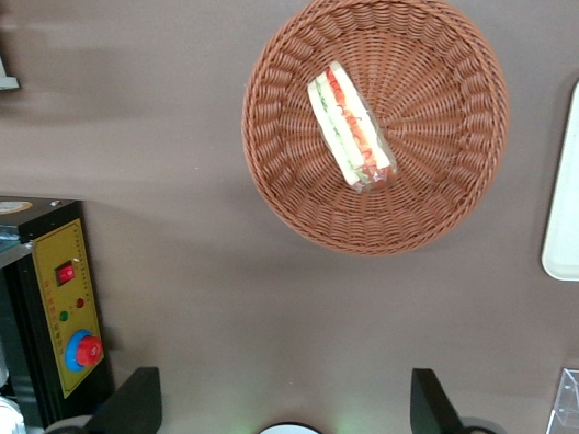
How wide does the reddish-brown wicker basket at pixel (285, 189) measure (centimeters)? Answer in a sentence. The true width of the reddish-brown wicker basket at pixel (285, 189) is 29.1 cm.
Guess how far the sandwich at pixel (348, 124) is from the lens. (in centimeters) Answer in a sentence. The sandwich at pixel (348, 124) appears at a camera distance of 43.5 cm.
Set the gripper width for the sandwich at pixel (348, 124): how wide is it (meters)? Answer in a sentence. The physical width of the sandwich at pixel (348, 124) comes out to 0.052 m.
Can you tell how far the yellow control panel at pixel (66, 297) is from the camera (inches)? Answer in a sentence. In camera coordinates, the yellow control panel at pixel (66, 297) has a depth of 22.5 in.
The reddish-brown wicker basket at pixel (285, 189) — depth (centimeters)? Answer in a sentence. The reddish-brown wicker basket at pixel (285, 189) is at a depth of 52.6 cm.
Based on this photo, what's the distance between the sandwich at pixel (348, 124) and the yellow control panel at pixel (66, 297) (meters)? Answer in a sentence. The vector from the sandwich at pixel (348, 124) to the yellow control panel at pixel (66, 297) has a length of 0.443 m.
